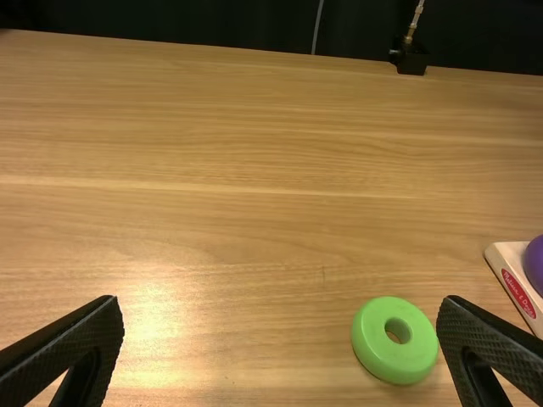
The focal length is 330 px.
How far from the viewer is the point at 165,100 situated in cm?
41.0

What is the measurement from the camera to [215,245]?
10.22 inches

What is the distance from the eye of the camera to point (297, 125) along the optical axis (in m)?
0.398

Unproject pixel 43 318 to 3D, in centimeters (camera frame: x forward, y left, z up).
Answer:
(20.6, 14.4, -7.3)

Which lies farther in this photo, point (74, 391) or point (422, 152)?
point (422, 152)

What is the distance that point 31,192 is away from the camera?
281 millimetres

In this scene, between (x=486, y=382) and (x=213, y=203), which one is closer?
(x=486, y=382)

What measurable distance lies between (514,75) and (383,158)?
433 mm

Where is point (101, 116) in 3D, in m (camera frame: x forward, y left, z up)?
(0.371, 0.195, 0.096)

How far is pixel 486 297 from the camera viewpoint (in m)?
0.250

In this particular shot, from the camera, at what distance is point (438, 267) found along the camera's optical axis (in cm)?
26.6

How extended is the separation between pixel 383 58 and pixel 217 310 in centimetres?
54.2

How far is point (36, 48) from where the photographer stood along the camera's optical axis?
48.0 centimetres

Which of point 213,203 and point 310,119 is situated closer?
point 213,203

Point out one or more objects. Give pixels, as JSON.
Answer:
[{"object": "light green ring", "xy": [372, 344]}]

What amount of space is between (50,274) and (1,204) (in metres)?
0.092

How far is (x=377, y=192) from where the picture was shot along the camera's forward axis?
325 mm

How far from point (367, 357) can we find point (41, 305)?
0.679ft
